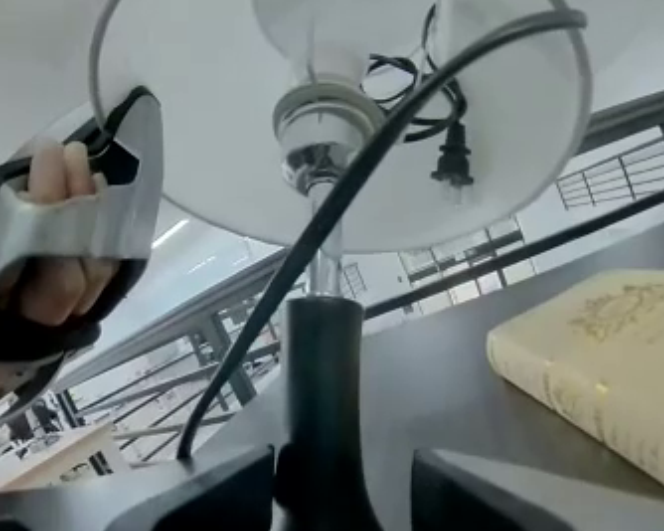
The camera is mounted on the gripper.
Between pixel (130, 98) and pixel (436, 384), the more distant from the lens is pixel (436, 384).
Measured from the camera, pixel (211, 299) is 0.902 m away.
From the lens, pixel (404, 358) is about 0.430 m away.
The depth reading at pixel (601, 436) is 0.119 m.
